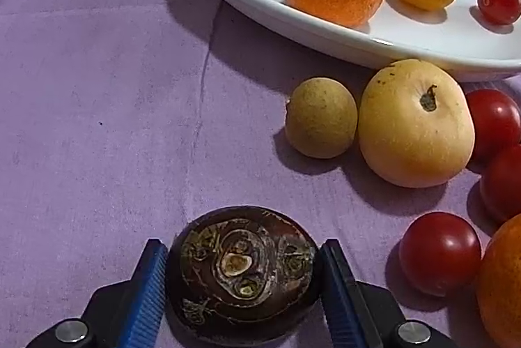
Query: If a robot sorting these two by position mixed up its rule and ordered them left-to-right instead of right-to-left, which comes first, the dark brown fruit located at <244, 282> or the red tomato located at <441, 250>?
Result: the dark brown fruit
Query: The arm sets a ruler down so it separates the red tomato located at <441, 250> from the dark brown fruit located at <244, 282>. Which side of the ruler is the dark brown fruit located at <244, 282> on in the image, right or left?
Result: left
